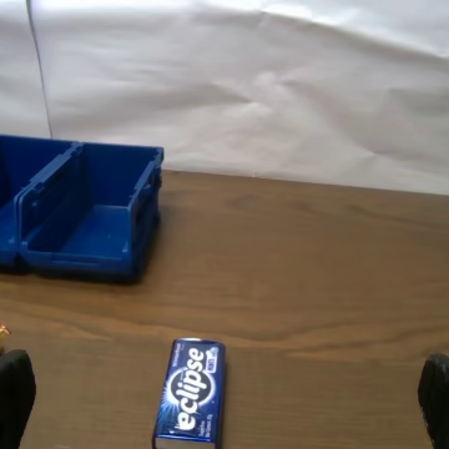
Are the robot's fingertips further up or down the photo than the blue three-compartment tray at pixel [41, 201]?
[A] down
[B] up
A
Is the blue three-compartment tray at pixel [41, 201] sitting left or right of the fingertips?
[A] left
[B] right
A
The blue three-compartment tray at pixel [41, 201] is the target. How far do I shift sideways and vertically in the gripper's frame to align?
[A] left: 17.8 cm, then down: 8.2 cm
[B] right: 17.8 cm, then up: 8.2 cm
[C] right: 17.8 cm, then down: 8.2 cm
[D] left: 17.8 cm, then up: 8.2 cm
A
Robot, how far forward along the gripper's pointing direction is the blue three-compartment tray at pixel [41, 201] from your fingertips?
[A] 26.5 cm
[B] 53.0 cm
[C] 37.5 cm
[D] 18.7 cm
A
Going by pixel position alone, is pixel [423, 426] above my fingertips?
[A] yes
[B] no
B
